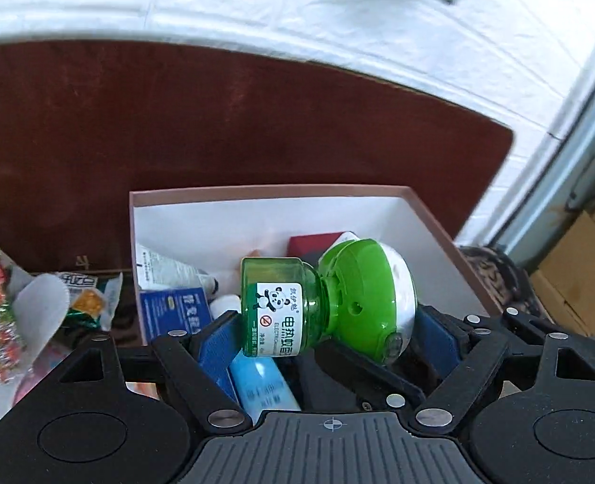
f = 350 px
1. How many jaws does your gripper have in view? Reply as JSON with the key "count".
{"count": 2}
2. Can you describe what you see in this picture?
My black gripper is holding a green item with a panda on its label over an open box of assorted things, with a dark brown board and a white wall behind.
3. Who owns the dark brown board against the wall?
I can't tell from the photo who owns it.
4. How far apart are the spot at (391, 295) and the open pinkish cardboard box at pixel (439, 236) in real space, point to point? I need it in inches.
~10.3 inches.
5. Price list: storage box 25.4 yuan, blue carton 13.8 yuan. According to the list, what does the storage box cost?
The storage box costs 25.4 yuan.
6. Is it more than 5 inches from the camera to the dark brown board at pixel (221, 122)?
Yes.
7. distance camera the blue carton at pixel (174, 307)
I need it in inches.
~10.4 inches.
